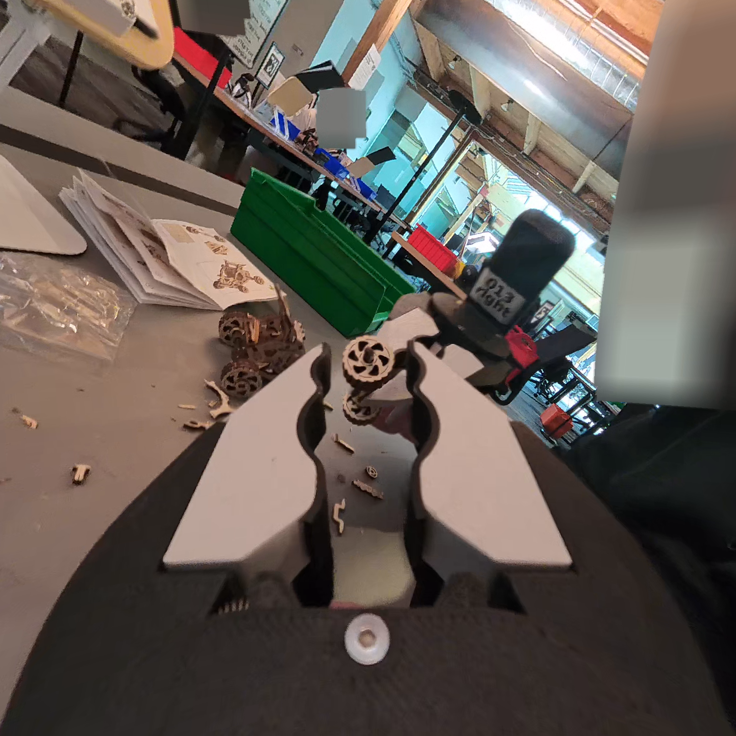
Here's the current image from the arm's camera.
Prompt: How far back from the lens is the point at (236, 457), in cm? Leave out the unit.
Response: 8.2

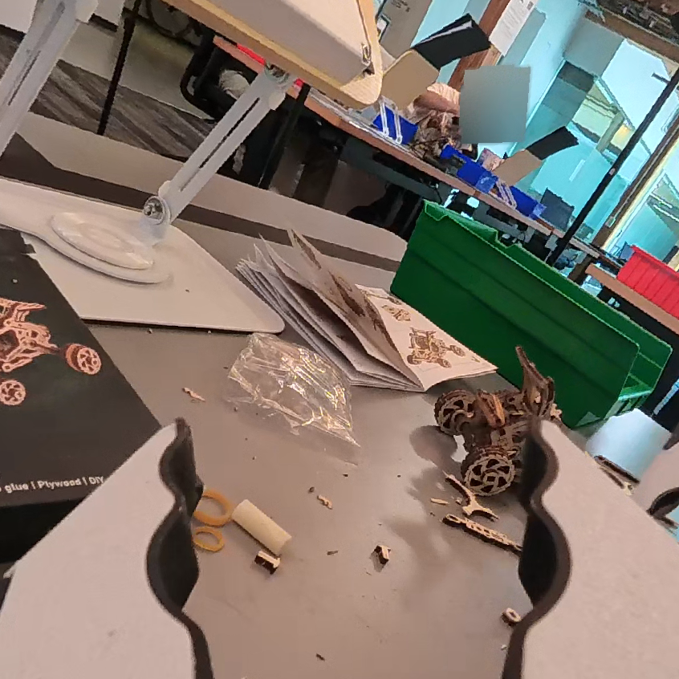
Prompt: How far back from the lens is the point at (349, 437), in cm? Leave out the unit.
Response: 37.7

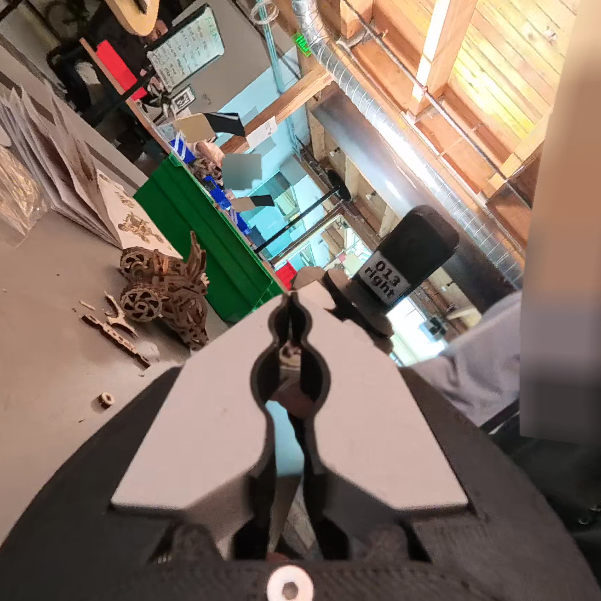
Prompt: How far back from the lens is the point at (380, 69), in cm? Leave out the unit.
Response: 476.7

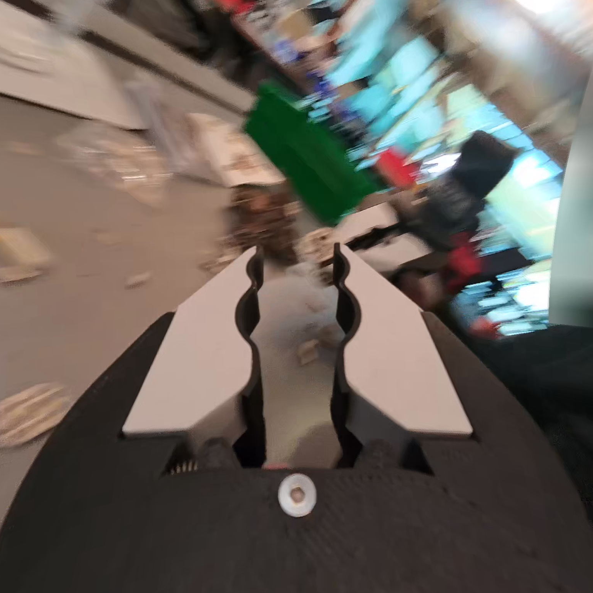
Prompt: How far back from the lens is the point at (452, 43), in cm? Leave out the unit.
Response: 396.2

